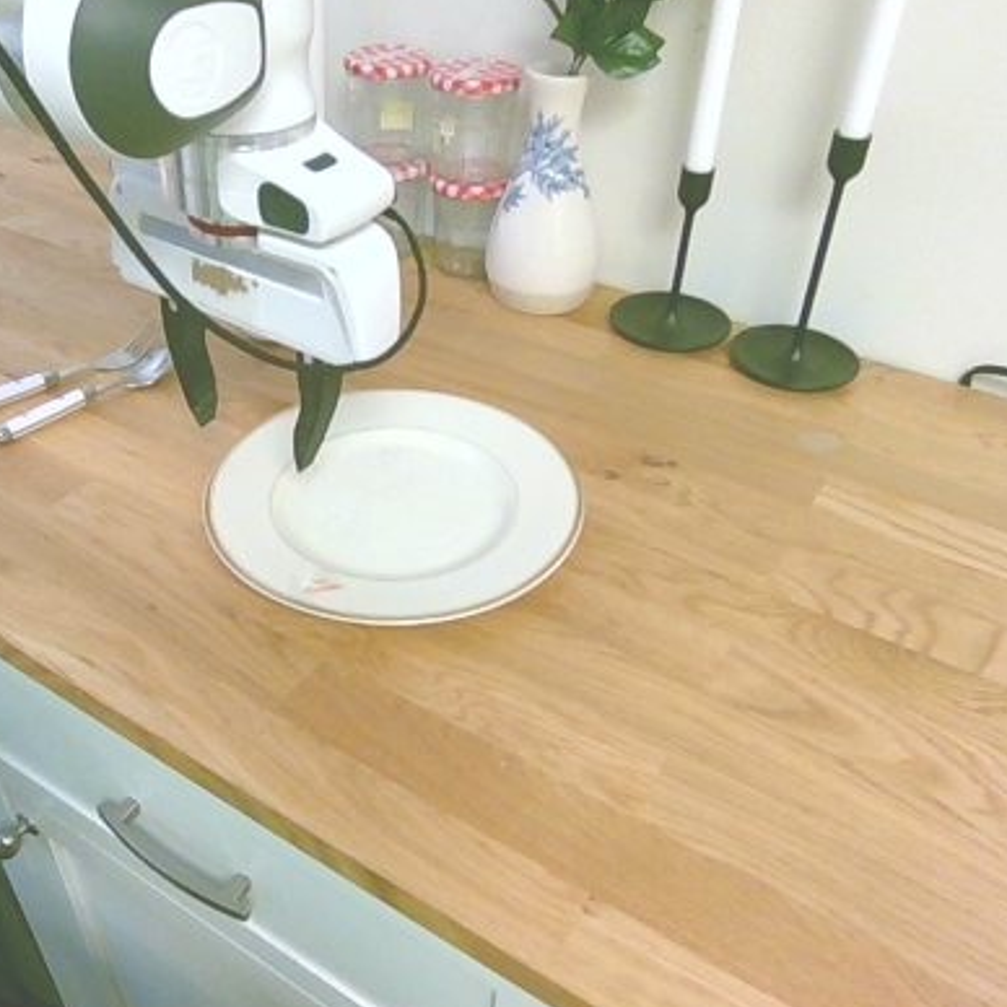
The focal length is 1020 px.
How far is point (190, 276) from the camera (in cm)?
60.8
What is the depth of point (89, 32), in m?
0.401
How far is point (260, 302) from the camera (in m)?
0.584
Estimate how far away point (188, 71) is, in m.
0.430
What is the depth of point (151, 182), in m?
0.587
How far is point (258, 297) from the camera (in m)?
0.583
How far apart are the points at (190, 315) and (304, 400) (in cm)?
9.5
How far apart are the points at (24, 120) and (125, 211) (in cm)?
15.9
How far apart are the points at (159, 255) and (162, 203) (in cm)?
3.5
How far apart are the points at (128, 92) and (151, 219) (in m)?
0.193
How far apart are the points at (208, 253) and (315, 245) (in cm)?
9.2
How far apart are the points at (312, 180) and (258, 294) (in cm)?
8.6
